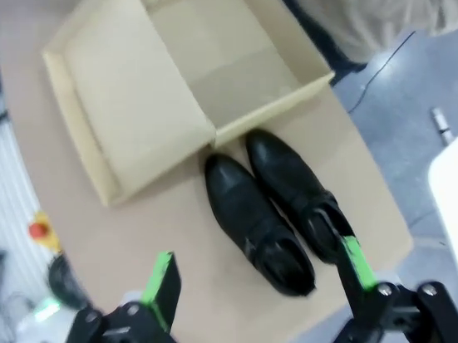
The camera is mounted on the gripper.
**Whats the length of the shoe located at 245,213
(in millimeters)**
It's 260mm long.

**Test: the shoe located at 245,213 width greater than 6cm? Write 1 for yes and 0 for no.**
1

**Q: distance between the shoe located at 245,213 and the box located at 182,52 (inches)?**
Around 12.6in, point to point.

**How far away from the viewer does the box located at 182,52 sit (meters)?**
Close to 0.539m.

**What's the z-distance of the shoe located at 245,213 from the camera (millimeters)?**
The shoe located at 245,213 sits about 448mm away.

